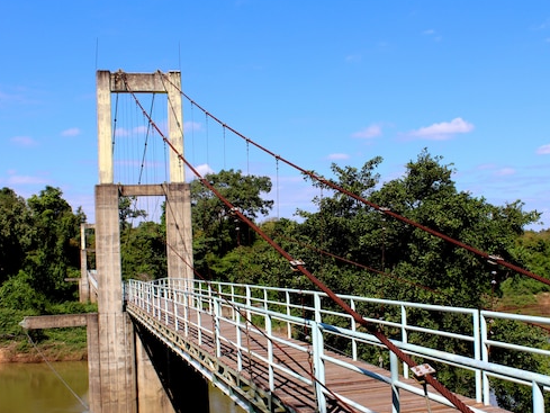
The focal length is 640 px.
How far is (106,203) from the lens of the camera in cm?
1657

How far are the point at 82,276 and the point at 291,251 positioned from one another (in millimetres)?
24093

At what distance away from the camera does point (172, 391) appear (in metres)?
16.6

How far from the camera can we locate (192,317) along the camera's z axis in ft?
42.4

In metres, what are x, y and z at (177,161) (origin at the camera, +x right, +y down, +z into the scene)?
(-2.61, -1.20, 17.29)

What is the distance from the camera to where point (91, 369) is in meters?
16.3

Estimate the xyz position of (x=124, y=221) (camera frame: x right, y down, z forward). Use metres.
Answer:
(-12.06, 1.18, 51.86)

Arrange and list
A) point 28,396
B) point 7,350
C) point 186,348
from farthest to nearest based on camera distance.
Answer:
1. point 7,350
2. point 28,396
3. point 186,348

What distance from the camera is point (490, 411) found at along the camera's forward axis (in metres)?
4.23

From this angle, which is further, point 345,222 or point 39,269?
point 39,269

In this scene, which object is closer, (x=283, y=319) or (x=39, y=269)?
(x=283, y=319)

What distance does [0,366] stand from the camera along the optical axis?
104 feet

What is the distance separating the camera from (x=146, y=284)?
15739 mm

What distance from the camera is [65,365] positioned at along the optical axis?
31480 millimetres

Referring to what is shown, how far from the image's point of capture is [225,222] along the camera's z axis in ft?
128

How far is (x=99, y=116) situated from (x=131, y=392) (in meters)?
7.10

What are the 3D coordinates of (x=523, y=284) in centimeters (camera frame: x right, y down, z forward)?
(1421, 444, 3607)

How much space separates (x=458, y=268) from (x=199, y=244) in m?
21.4

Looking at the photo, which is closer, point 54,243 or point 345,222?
point 345,222

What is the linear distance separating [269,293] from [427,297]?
11.2 metres

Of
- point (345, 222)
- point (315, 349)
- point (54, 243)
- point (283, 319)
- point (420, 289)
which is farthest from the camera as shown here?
point (54, 243)

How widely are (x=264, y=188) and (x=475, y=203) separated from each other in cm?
2691

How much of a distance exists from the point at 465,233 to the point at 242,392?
33.4 ft
